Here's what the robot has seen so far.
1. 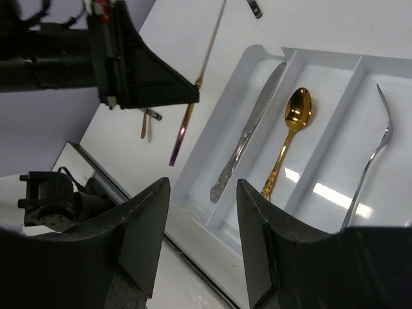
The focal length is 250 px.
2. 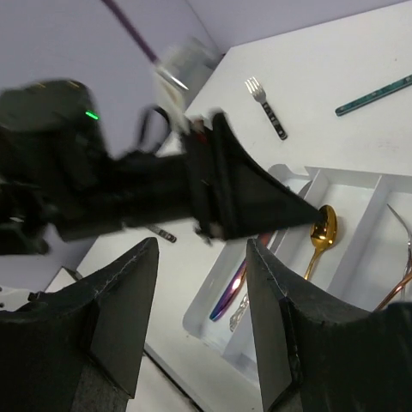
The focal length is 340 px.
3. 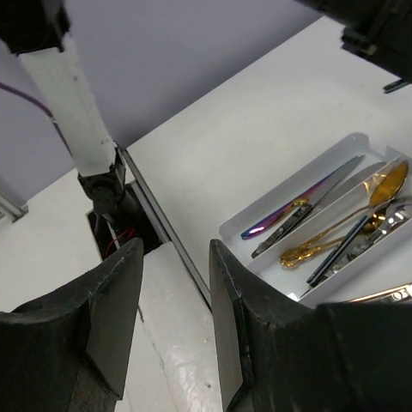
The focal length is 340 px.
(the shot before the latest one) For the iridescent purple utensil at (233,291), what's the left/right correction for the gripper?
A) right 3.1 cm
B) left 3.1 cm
A)
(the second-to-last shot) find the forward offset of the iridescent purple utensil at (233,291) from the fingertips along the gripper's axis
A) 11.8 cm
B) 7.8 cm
A)
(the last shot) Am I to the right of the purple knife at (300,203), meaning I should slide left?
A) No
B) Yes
A)
